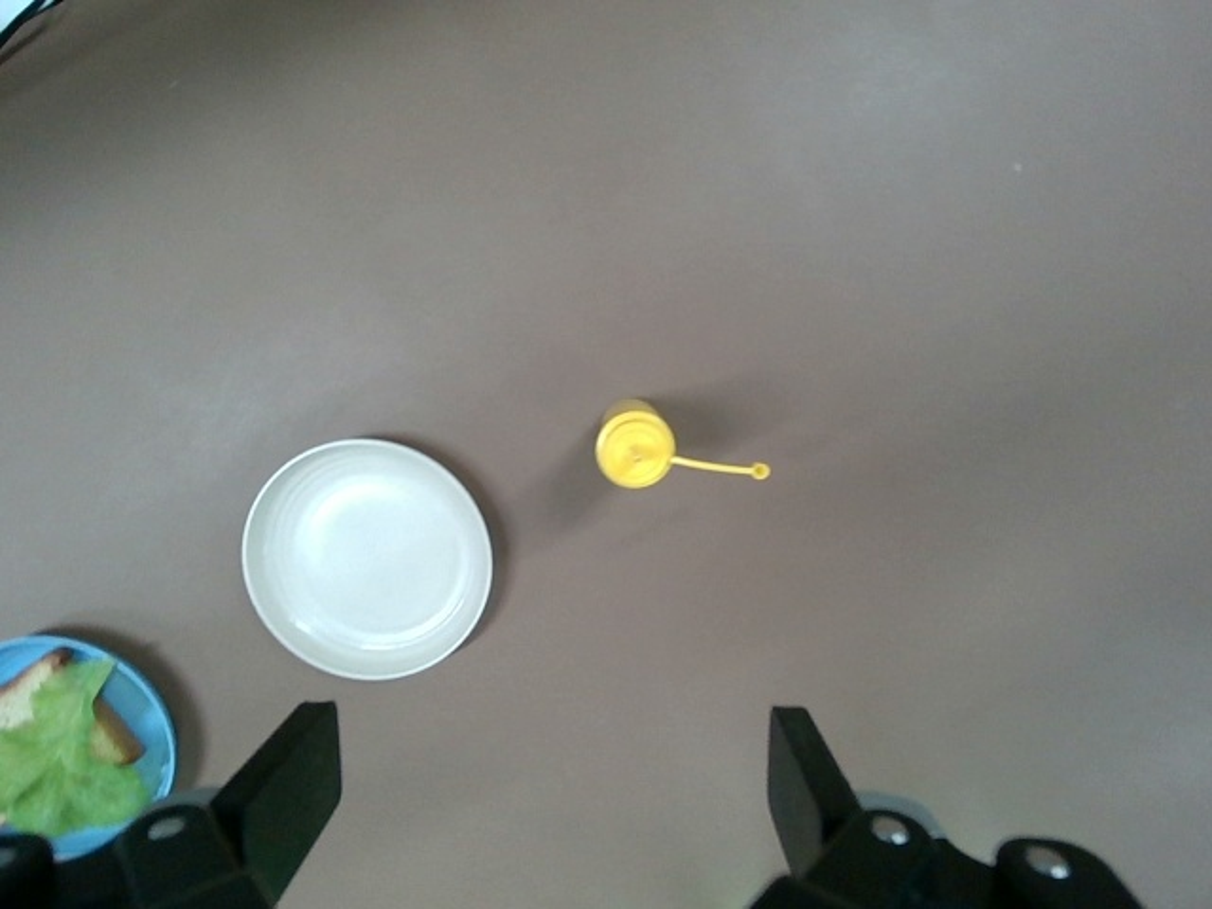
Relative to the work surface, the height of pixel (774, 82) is zero inches.
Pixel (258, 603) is one inch above the work surface.
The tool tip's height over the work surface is seventeen inches.
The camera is twenty-three inches above the work surface.
